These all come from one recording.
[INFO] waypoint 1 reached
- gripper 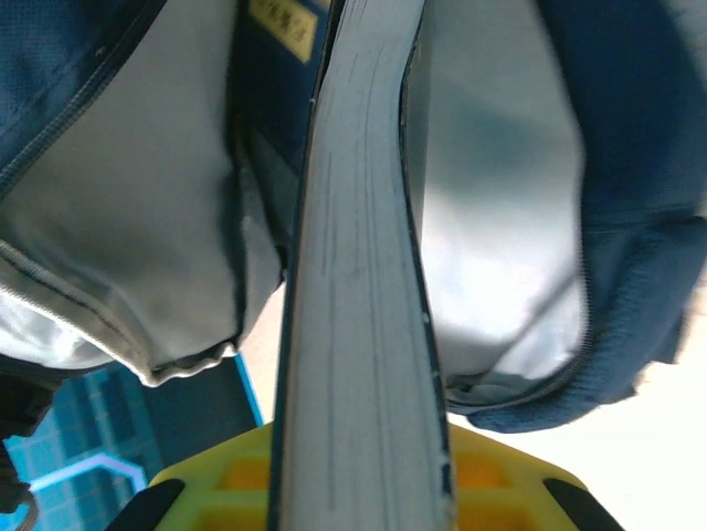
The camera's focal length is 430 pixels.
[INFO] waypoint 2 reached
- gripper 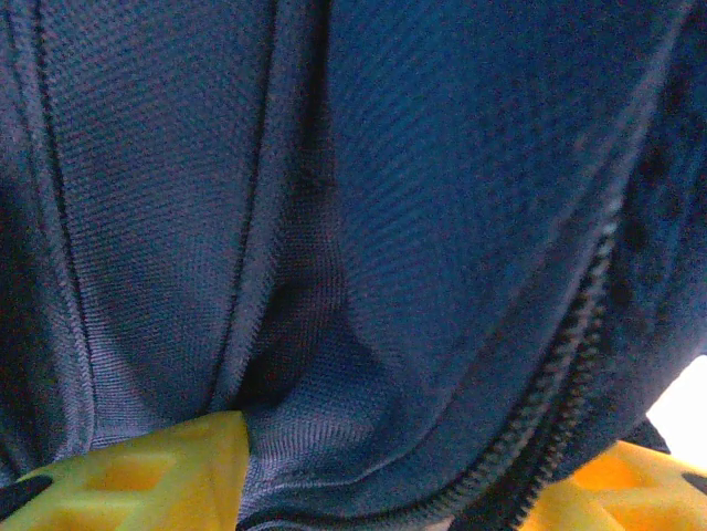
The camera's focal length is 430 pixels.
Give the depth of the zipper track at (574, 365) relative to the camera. 5.9 cm.
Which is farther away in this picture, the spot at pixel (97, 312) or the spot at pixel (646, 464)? The spot at pixel (97, 312).
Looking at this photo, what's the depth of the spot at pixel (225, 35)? 6.4 cm.
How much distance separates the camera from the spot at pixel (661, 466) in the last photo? 6.5 cm.
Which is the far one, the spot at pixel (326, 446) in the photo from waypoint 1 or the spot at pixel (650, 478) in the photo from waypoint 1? The spot at pixel (650, 478) in the photo from waypoint 1.
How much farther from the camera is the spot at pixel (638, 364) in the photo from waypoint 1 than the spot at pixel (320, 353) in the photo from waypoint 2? 10.4 cm.
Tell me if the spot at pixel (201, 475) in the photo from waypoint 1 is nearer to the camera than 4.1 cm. No.
